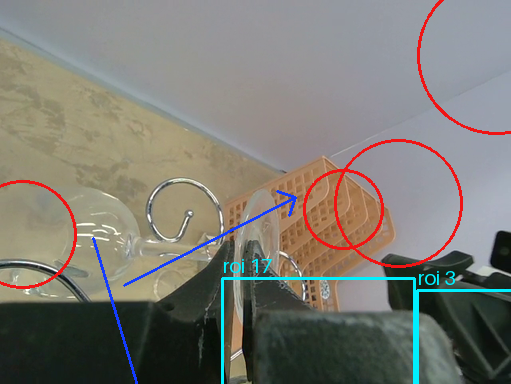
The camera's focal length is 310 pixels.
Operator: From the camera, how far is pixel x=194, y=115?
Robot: 74.4 centimetres
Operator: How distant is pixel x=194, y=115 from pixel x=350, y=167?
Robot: 48.8 centimetres
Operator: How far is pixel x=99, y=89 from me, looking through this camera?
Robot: 59.0 centimetres
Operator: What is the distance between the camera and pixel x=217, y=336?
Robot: 6.3 centimetres
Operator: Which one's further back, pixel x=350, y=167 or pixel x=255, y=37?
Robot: pixel x=350, y=167
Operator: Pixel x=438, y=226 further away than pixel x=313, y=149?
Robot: no
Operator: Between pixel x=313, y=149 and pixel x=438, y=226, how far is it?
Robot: 39.6 centimetres
